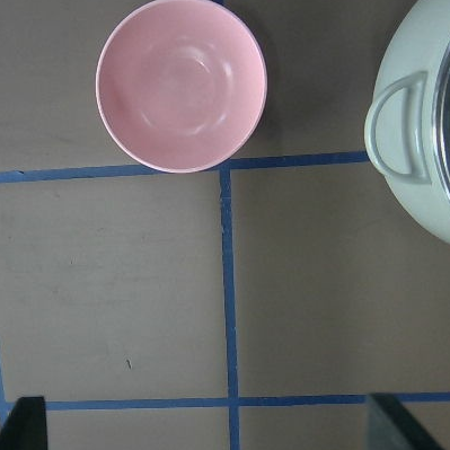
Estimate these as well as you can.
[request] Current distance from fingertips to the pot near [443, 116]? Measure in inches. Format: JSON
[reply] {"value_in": 10.5}
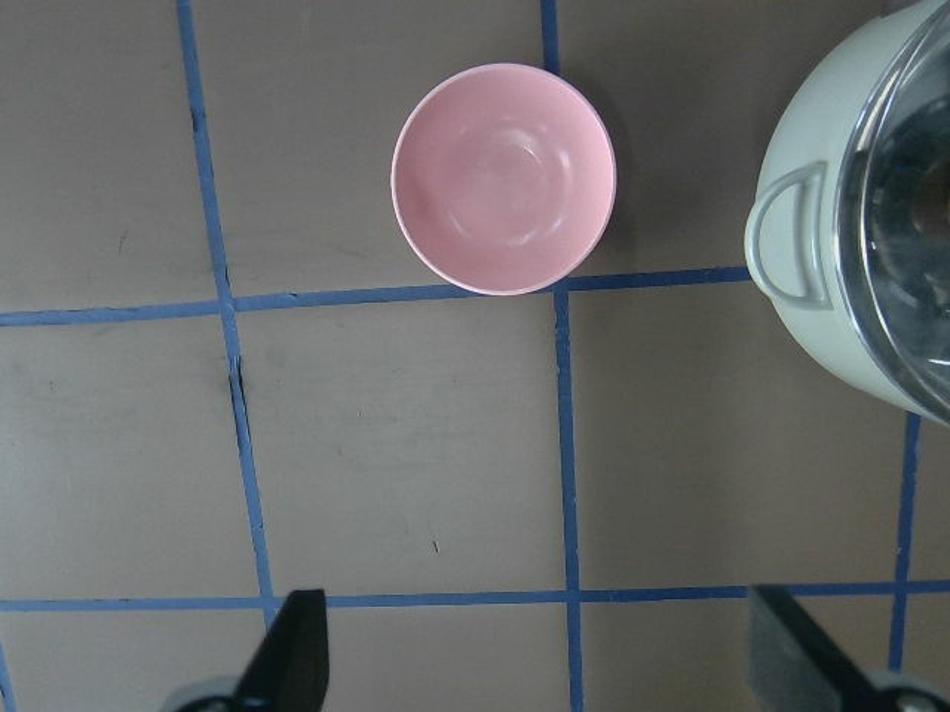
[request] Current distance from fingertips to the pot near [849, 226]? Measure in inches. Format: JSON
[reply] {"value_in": 10.5}
